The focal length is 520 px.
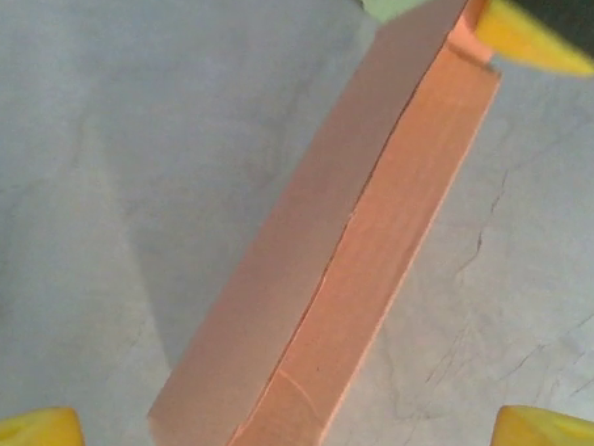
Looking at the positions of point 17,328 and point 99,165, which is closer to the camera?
point 17,328

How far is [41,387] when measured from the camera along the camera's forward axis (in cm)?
23.1

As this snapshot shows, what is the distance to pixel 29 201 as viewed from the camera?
268mm

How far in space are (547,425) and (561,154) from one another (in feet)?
0.78

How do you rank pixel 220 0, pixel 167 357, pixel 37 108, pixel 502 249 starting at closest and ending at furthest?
pixel 167 357 → pixel 502 249 → pixel 37 108 → pixel 220 0

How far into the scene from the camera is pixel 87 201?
0.27 metres

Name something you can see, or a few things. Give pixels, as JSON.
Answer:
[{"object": "paper box", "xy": [329, 268]}]

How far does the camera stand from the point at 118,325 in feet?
0.80

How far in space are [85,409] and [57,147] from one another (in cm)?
14.2

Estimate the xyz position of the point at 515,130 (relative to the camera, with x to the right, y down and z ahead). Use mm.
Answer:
(121, -51, 289)

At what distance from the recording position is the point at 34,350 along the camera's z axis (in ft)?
0.78

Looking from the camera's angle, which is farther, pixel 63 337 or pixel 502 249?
pixel 502 249

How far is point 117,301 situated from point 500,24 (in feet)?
0.66

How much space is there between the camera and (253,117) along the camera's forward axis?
289 millimetres

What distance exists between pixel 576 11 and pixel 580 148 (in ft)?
0.61

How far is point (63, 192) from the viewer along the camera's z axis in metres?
0.27

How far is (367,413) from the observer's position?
0.752ft

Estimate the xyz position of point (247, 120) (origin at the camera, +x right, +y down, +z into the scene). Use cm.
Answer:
(-2.8, -5.7, 28.9)
